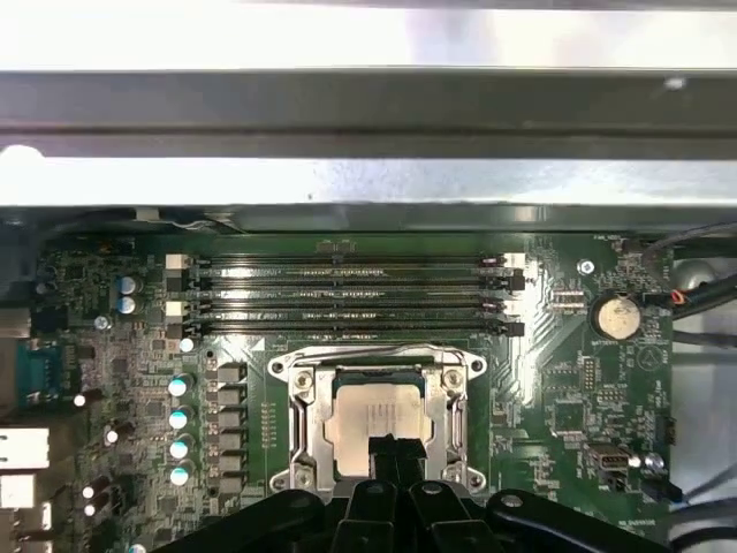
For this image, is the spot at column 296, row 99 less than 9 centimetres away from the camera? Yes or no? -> yes
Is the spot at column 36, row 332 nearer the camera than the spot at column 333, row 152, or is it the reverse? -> spot at column 333, row 152
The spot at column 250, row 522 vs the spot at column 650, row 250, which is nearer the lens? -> spot at column 250, row 522
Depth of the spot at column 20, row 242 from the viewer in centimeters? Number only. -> 17.0
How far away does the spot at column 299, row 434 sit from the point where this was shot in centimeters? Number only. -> 21.4
